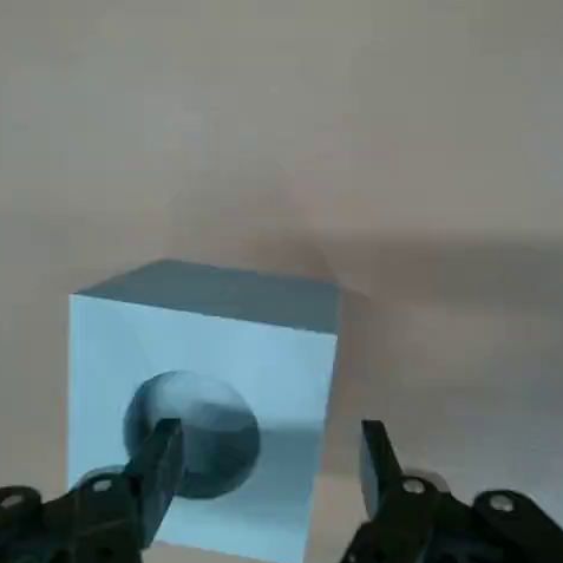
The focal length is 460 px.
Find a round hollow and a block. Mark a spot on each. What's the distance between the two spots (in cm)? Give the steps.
Round hollow: at (220, 425), depth ≈ 16.7 cm
Block: at (226, 351), depth ≈ 15.0 cm
Difference in the image plane ≈ 3.0 cm
Depth difference = 16.7 - 15.0 = 1.7 cm
Straight-line distance = sqrt(difference in the image plane^2 + depth difference^2) = sqrt(3.0^2 + 1.7^2) = 3.4 cm
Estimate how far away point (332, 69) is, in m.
0.198
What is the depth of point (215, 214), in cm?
21.6
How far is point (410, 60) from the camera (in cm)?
19.4
